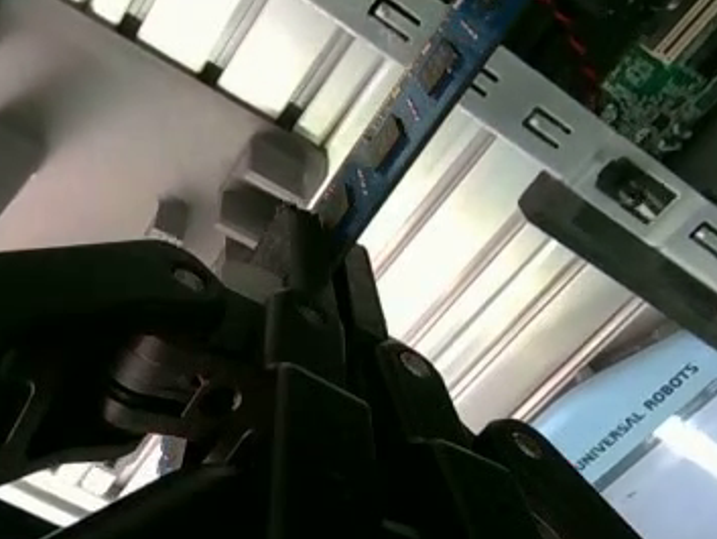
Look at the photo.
[request] Nearer to camera: the point at <616, 82>, or the point at <581, 438>?
[reply] The point at <616, 82>.
[request] Say how far the point at <555, 476> is from the point at <689, 100>.
[reply] 28.1 cm.
[request] How much is the distance from the point at <616, 82> to the point at <545, 186>?
[reply] 13.4 cm.
[request] If you measured straight from the point at <63, 476> to the point at <581, 438> with a ruler, what would you get?
[reply] 29.0 cm.
[request] camera to the point at <555, 476> distance pls
[reply] 12.4 cm.
[request] the depth at the point at <545, 186>?
[reply] 24.5 cm.
[request] Estimate depth: the point at <112, 165>.
[reply] 35.9 cm.
